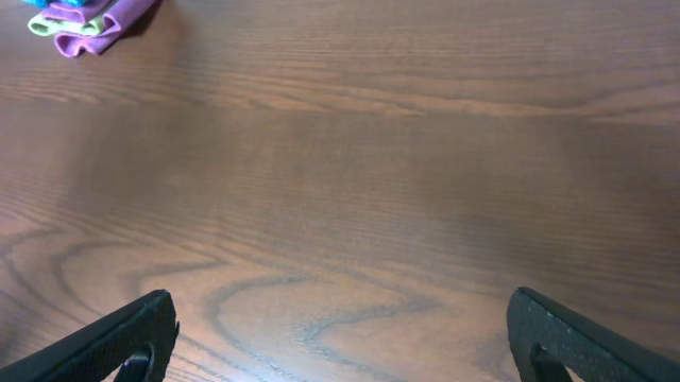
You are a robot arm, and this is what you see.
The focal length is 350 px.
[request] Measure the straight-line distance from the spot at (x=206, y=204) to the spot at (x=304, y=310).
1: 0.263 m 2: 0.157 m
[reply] 2
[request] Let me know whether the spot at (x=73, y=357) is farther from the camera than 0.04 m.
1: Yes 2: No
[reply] 1
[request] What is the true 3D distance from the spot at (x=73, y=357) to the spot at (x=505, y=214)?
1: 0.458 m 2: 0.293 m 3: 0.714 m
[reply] 2
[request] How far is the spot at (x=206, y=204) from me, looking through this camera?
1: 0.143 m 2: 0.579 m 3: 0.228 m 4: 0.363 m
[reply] 4
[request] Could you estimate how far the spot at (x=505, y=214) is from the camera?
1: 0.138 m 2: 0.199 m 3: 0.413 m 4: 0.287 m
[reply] 4
